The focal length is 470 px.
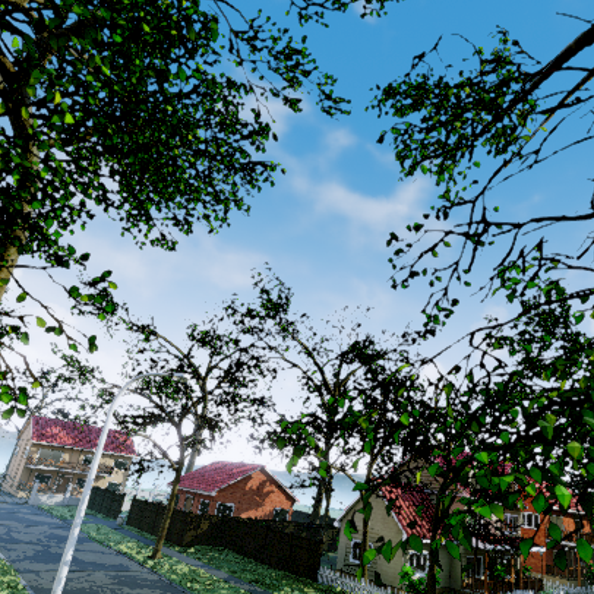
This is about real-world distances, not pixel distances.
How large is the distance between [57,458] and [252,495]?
125 feet

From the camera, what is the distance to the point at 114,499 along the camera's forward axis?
49.7m

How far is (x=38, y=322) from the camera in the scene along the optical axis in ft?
23.0

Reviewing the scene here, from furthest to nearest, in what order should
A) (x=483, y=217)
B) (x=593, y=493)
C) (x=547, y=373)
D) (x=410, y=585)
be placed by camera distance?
(x=410, y=585)
(x=483, y=217)
(x=547, y=373)
(x=593, y=493)

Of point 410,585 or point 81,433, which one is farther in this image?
point 81,433

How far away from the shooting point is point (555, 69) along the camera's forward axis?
24.4 feet

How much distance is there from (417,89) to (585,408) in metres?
10.1

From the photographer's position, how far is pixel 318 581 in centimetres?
2882

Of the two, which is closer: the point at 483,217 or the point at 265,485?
the point at 483,217

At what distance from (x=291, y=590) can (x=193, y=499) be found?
26.7 m

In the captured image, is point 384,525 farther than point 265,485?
No

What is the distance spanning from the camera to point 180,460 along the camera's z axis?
3348 cm

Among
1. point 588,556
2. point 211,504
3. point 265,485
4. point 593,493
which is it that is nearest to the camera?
point 588,556

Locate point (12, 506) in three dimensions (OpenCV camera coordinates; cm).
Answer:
(-2819, 2131, 4963)

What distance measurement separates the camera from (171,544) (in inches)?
1431

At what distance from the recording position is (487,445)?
390 cm

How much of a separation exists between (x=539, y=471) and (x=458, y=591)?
1304 inches

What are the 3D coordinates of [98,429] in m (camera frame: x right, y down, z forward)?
(-28.91, 19.96, 72.59)

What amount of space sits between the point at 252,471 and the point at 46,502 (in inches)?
942

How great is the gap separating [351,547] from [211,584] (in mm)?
10528

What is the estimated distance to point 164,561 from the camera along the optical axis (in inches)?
1185

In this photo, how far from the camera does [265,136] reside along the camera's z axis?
56.5 feet

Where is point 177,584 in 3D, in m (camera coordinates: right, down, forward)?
(-6.15, 15.34, 25.04)
